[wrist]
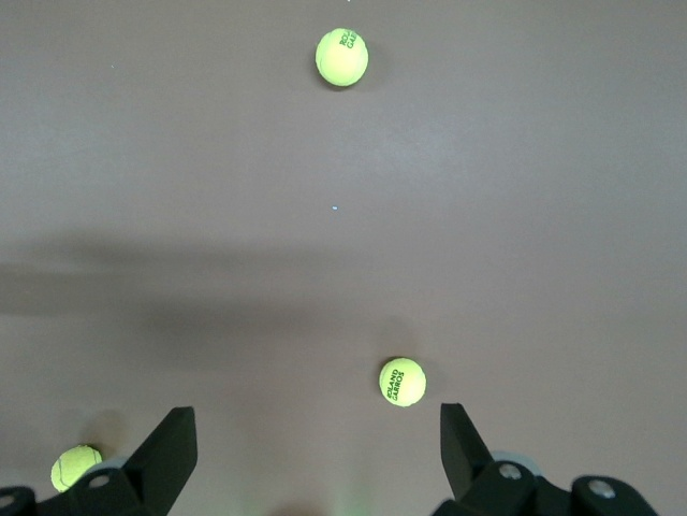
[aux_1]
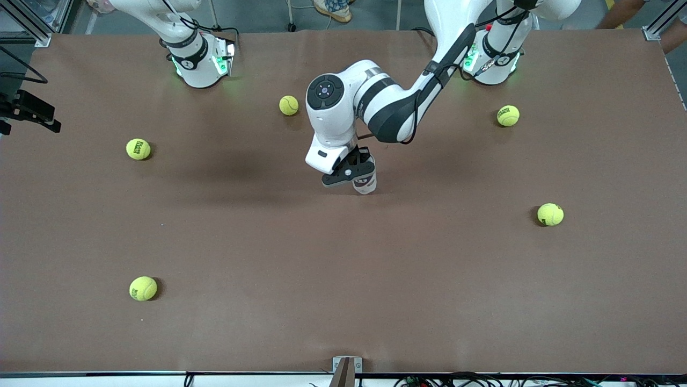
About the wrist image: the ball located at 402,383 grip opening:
6.8 centimeters
